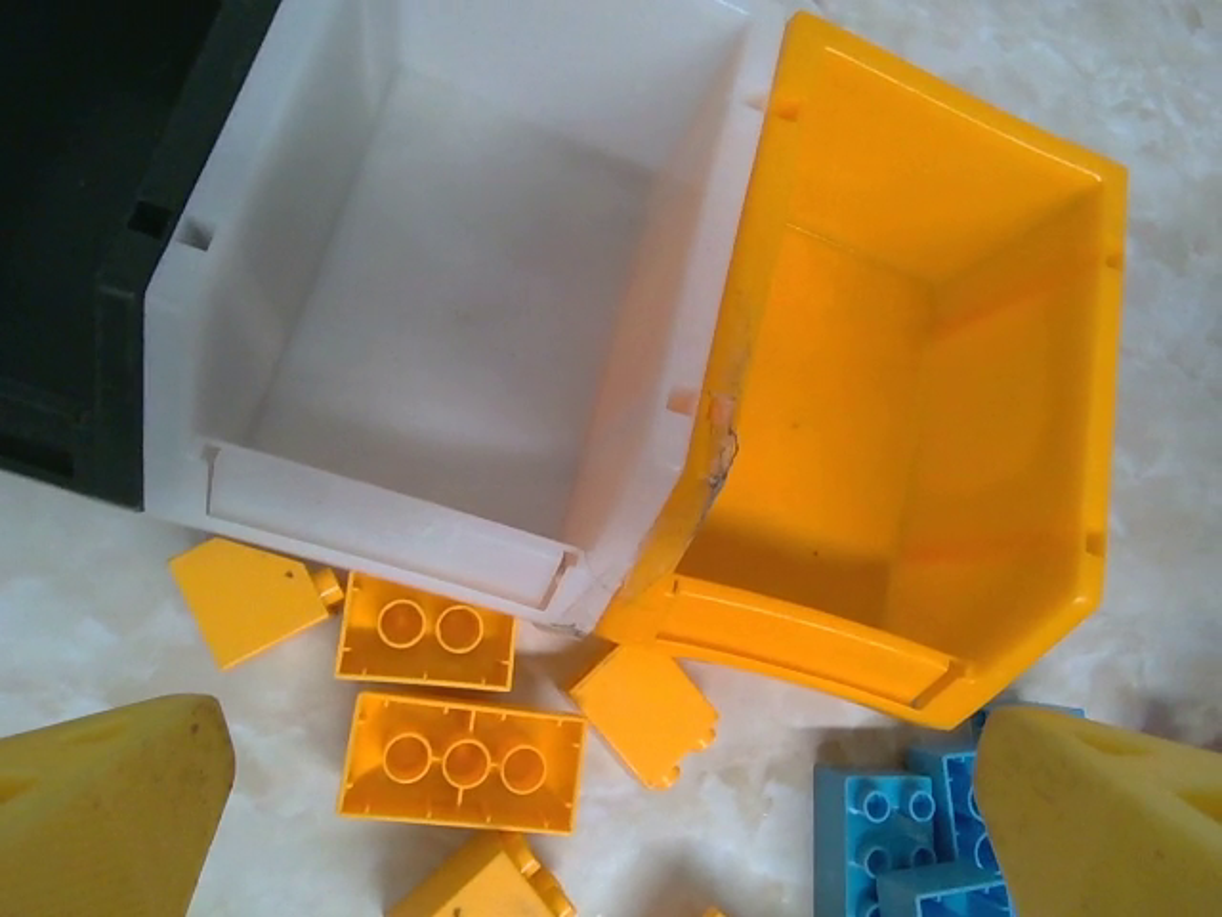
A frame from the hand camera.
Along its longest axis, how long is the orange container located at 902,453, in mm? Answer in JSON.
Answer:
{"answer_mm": 181}
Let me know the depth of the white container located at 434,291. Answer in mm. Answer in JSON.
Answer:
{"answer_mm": 247}
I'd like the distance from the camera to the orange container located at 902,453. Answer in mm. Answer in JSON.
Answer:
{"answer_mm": 280}
